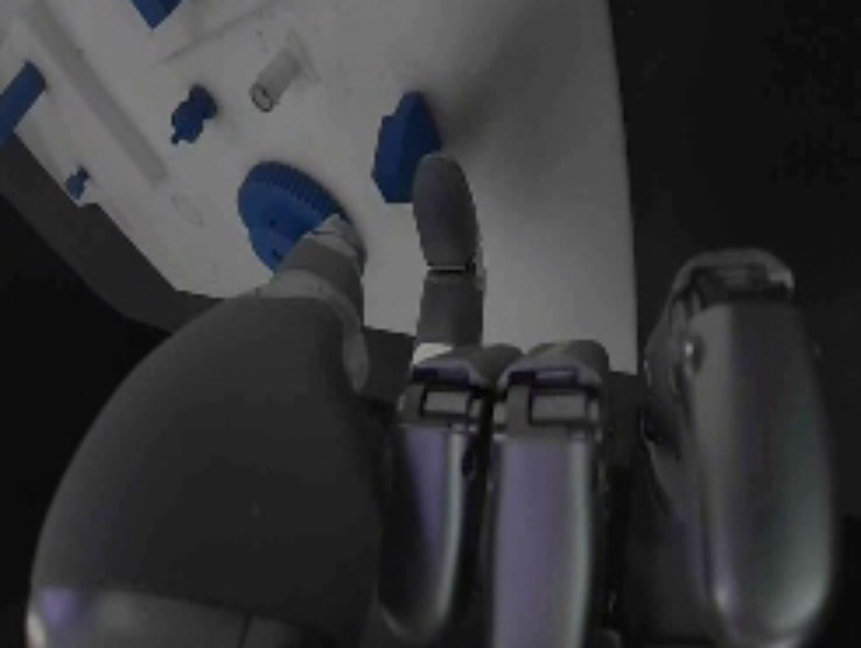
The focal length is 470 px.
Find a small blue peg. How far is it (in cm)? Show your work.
Location: (404, 141)
Endpoints: (378, 192), (430, 101)
Size in pixels = sqrt((430 - 378)^2 + (192 - 101)^2) = 105 px
True size: about 2.8 cm
Depth = focal length * true size / size in pixels = 470 * 2.8 / 105 = 12.5 cm
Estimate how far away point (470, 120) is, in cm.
13.1
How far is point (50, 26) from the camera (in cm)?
18.4
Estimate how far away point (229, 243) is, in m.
0.27
